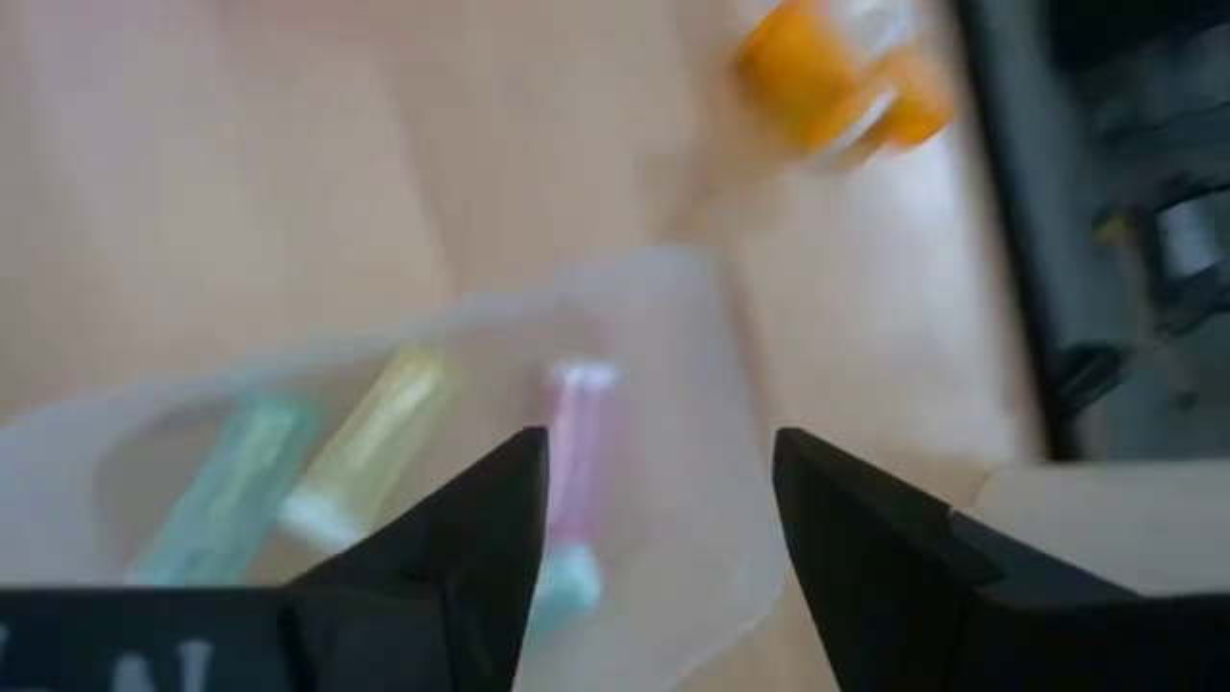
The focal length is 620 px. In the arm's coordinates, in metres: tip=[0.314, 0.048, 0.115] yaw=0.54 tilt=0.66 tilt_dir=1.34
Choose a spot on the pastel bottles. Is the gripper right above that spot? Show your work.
Pastel bottles: pixel (391, 441)
Going straight down, the gripper lands at: (475, 429)
Gap right in the image ~ -0.029 m
Gap up in the image ~ -0.004 m
Image right, in the arm's axes = (cos(yaw), sin(yaw)) = (cos(0.54), sin(0.54)) = (0.858, 0.514)
Image up, in the arm's axes = (-sin(yaw), cos(yaw)) = (-0.514, 0.858)
Move = gap right * image right + gap up * image up = -0.029 * (0.858, 0.514) + (-0.004) * (-0.514, 0.858) = (-0.023, -0.018) m
Goal = tip + move = (0.314, 0.048) + (-0.023, -0.018) = (0.291, 0.030) m
Length of the move = sqrt((-0.023)**2 + (-0.018)**2) = 0.029 m
Lined up (within 0.02 m)? 0.029 >= 0.02, so no
